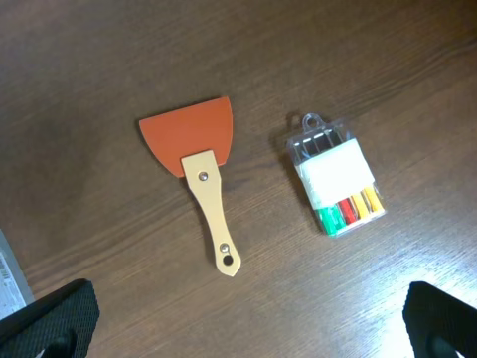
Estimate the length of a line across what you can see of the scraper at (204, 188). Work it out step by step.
Real size ≈ 18.1 cm
Edge pixels: (183, 109), (229, 276)
Size in the image = √((229 - 183)² + (276 - 109)²) = 173 px
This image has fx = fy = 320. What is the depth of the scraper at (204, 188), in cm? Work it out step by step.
Depth = focal length × real size / size in the image = 320 × 18.1 / 173 = 33.5 cm
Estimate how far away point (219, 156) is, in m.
0.341
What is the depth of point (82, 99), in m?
0.358
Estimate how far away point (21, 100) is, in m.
0.356
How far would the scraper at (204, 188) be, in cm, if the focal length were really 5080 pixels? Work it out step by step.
Depth = focal length × real size / size in the image = 5080 × 18.1 / 173 = 531.5 cm
